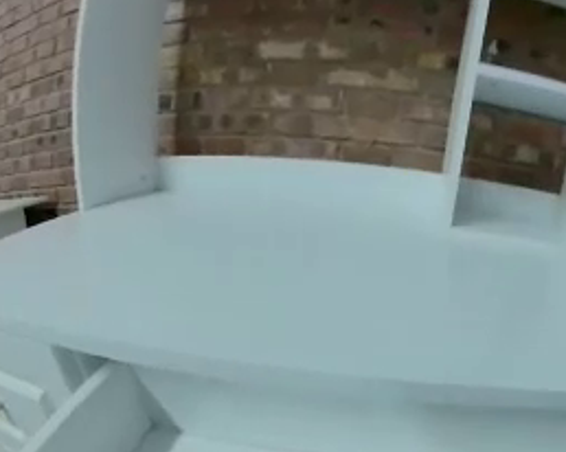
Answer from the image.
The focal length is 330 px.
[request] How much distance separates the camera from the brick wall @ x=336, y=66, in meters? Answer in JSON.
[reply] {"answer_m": 0.762}
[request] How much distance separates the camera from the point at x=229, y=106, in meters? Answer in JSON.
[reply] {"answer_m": 0.875}
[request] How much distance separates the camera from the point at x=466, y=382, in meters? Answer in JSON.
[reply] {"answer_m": 0.151}
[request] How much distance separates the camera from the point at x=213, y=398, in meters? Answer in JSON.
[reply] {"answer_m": 0.270}
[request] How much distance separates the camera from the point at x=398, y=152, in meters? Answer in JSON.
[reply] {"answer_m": 0.748}
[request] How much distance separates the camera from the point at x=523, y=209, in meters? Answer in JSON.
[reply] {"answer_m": 0.582}
